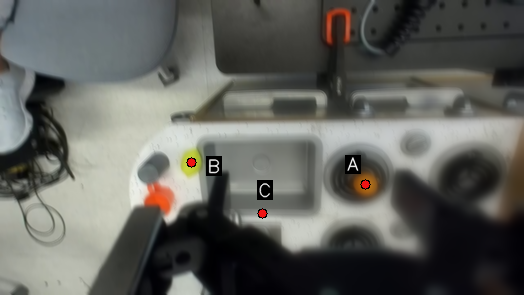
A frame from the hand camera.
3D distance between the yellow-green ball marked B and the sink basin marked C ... 19.1 centimetres.
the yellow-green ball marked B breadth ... 4.3 centimetres.
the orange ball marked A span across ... 4.7 centimetres.
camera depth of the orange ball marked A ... 58.5 centimetres.
